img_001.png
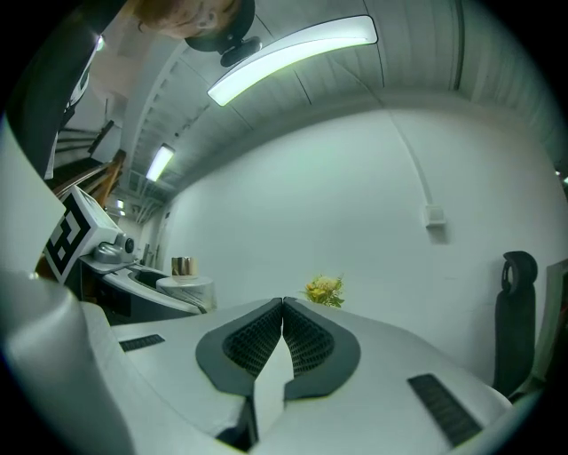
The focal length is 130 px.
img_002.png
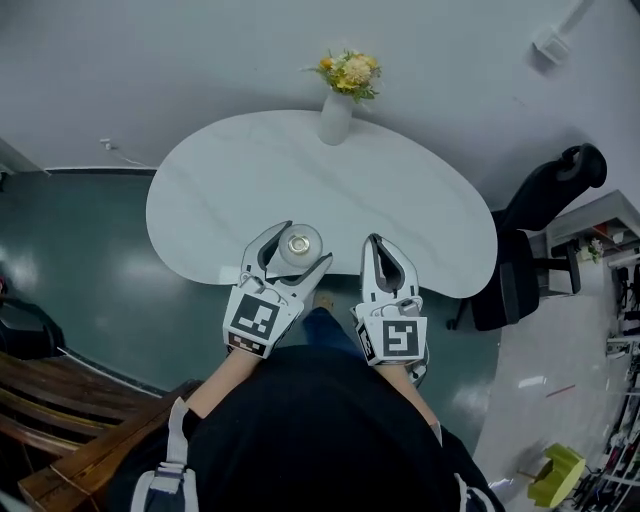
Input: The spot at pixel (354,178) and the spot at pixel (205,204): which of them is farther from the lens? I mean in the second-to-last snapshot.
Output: The spot at pixel (205,204) is the more distant one.
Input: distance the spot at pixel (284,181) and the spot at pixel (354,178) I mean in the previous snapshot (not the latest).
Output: Roughly 0.431 m in a straight line.
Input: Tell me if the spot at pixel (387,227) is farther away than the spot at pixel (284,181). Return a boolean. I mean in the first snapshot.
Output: false
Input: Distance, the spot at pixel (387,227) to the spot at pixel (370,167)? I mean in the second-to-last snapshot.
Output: It comes to 0.333 m.
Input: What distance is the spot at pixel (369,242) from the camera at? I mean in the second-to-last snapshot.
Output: Close to 0.515 m.
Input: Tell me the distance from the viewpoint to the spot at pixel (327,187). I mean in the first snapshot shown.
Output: 0.687 m, roughly.
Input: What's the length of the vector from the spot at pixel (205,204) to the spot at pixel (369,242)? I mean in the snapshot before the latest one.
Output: Close to 1.511 m.
